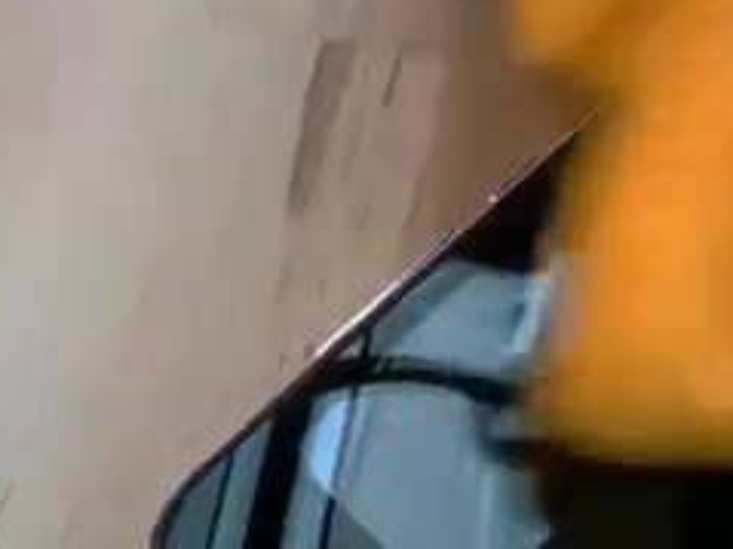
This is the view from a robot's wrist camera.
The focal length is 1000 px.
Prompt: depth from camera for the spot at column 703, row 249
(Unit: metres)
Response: 0.086 metres.

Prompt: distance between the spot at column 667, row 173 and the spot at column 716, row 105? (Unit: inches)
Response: 0.4 inches.

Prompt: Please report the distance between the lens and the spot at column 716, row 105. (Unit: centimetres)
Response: 9.3 centimetres.

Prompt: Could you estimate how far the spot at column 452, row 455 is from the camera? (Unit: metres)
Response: 0.133 metres.

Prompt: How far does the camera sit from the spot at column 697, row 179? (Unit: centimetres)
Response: 9.0 centimetres.

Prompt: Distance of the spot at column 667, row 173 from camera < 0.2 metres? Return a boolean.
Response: True

